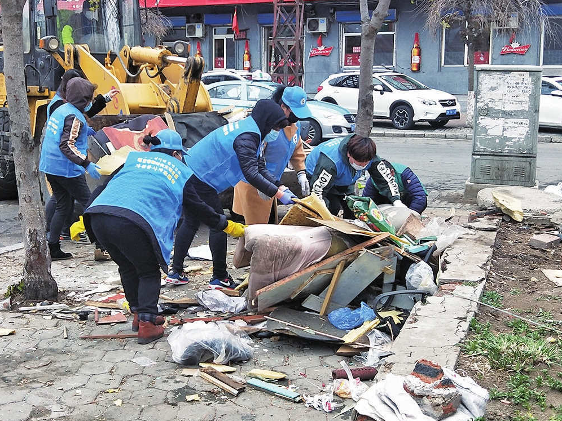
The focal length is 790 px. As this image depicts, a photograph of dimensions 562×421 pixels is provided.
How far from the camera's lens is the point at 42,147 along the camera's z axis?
7.52m

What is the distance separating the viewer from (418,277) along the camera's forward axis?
580cm

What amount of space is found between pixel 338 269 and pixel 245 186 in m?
1.78

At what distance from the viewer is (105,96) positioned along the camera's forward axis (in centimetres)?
830

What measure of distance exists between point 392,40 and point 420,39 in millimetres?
1144

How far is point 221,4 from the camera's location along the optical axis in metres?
29.1

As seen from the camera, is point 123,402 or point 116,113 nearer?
point 123,402

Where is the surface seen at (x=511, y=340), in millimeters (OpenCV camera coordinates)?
(1355, 767, 4809)

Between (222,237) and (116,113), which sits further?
(116,113)

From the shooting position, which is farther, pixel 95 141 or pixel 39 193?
pixel 95 141

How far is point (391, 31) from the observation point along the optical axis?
2824 cm

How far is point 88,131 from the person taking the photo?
7819 millimetres

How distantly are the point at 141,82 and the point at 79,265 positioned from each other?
3393 mm

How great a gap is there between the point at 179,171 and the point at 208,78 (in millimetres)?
16504

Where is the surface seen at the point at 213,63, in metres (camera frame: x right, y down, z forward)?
(-2.74, -5.93, 31.64)

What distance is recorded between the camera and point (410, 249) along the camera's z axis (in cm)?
600

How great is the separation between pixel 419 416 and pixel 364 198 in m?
2.84

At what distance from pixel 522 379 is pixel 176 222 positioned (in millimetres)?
2467

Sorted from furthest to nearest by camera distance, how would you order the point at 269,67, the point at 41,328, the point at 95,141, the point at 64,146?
the point at 269,67 → the point at 95,141 → the point at 64,146 → the point at 41,328

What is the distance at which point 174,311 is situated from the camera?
6130 mm

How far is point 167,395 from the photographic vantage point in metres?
4.60

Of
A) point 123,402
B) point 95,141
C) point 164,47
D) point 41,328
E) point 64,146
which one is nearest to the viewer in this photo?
point 123,402

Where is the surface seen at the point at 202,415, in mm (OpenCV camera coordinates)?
(-428, 1117, 4342)
